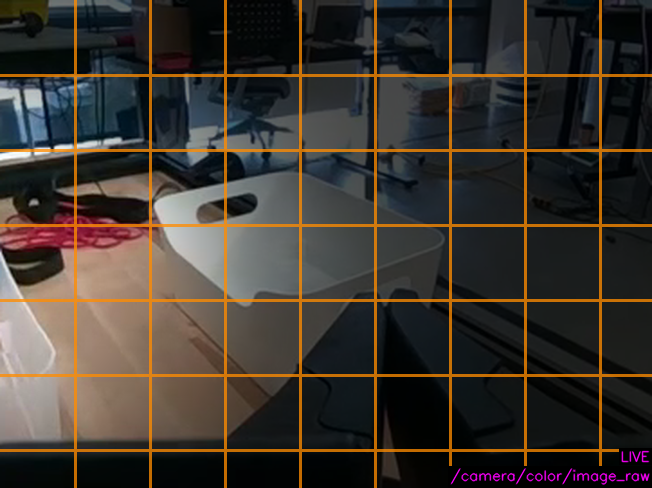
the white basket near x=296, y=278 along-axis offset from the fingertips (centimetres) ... 35.7
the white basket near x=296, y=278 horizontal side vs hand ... left
